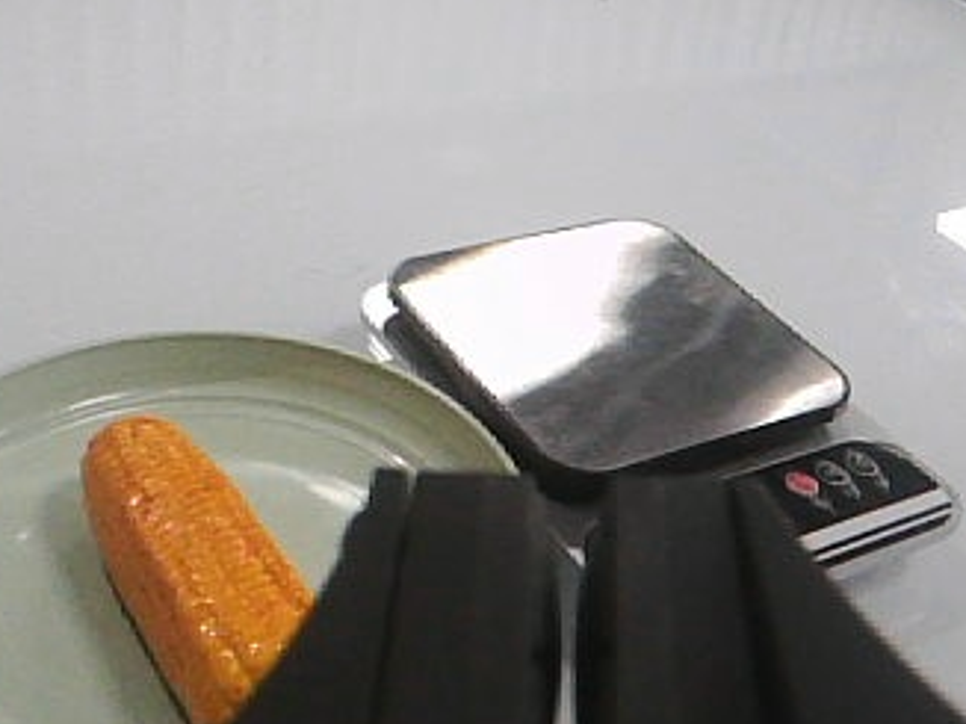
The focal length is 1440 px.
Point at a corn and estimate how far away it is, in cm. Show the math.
Location: (205, 583)
Edges: (124, 603), (262, 524)
Size in pixels = √((262 − 124)² + (603 − 524)²) = 159 px
Physical size ≈ 4.2 cm
Distance = focal length × physical size / size in pixels = 1440 × 4.2 / 159 = 38.0 cm
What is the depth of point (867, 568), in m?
0.50
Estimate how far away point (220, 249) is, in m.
0.62
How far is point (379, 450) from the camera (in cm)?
50.2
